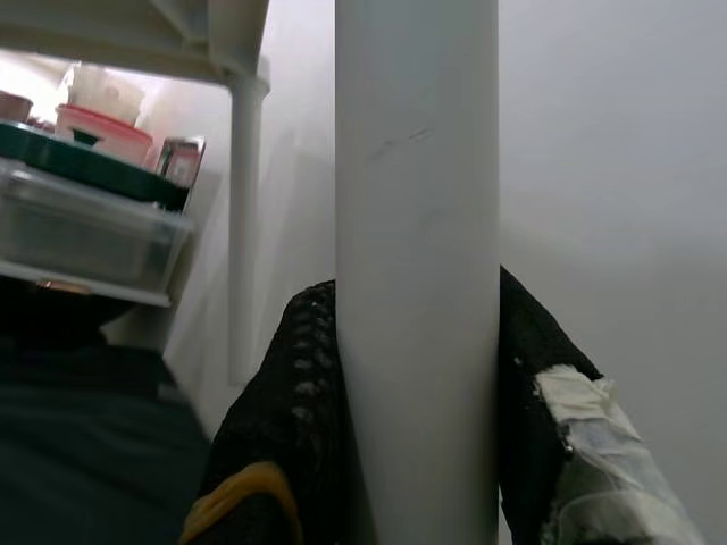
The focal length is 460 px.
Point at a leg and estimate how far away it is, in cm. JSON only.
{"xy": [417, 274], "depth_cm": 6.8}
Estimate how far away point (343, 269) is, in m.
0.073
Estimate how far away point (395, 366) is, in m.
0.068
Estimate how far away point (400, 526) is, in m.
0.070
